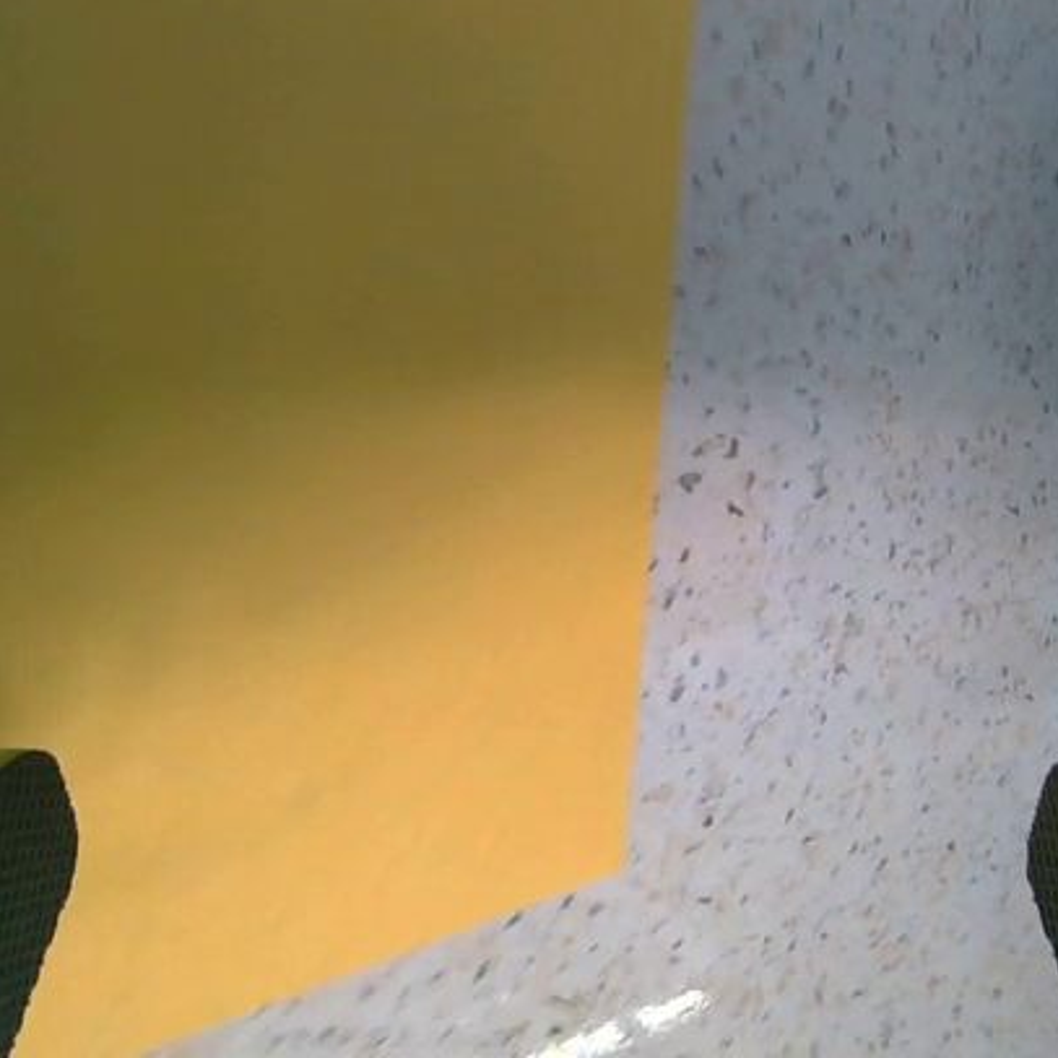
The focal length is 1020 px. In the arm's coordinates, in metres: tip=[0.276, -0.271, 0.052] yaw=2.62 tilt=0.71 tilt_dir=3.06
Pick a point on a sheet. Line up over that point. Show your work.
Sheet: pixel (198, 331)
Going straight down, the gripper lands at: (347, 659)
Error right in the picture ≈ -0.016 m
Error up in the picture ≈ 0.042 m
Picture right, in the arm's axes = (cos(yaw), sin(yaw)) = (cos(2.62), sin(2.62)) = (-0.867, 0.498)
Picture up, in the arm's axes = (-sin(yaw), cos(yaw)) = (-0.498, -0.867)
Move = error right × picture right + error up × picture up = -0.016 × (-0.867, 0.498) + 0.042 × (-0.498, -0.867) = (-0.007, -0.044) m
Goal = tip + move = (0.276, -0.271) + (-0.007, -0.044) = (0.269, -0.315) m
Distance to move = √((-0.007)² + (-0.044)²) = 0.045 m
Lined up to begin with (within 0.02 m)? 0.045 ≥ 0.02, so no
